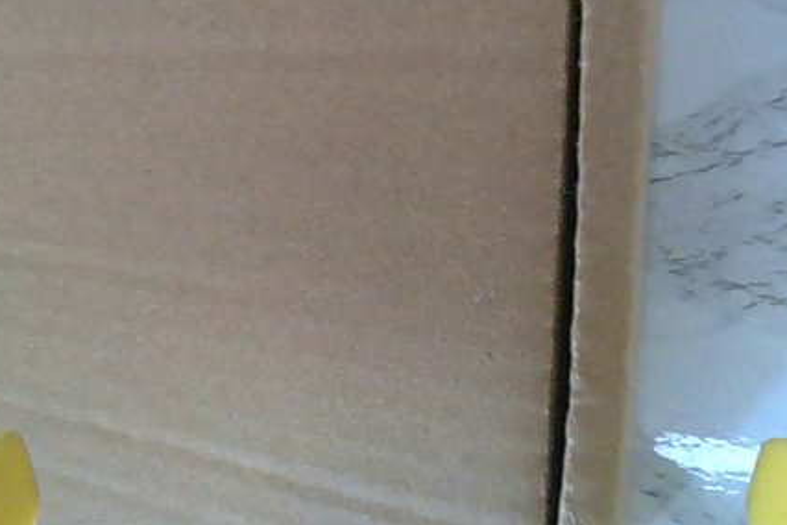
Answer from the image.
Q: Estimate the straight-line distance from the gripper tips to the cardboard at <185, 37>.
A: 13.2 cm
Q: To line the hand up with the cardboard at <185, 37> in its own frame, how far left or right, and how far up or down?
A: left 5.4 cm; up 3.0 cm
